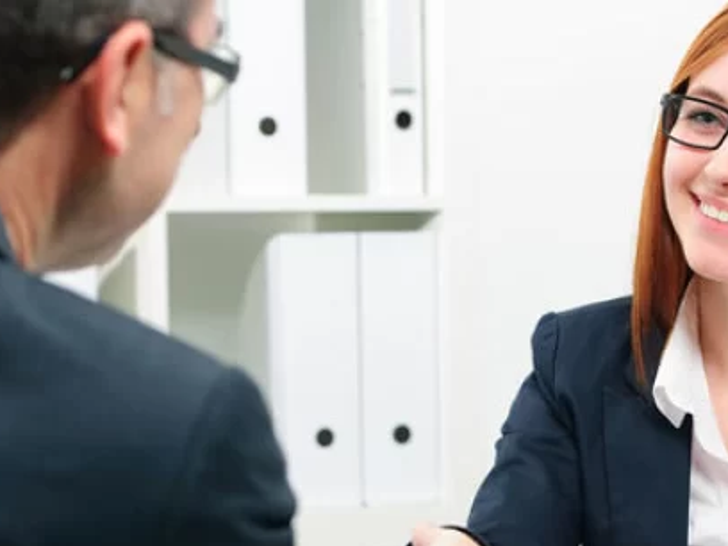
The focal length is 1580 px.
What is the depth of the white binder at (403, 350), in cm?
228.1
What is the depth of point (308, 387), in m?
2.244
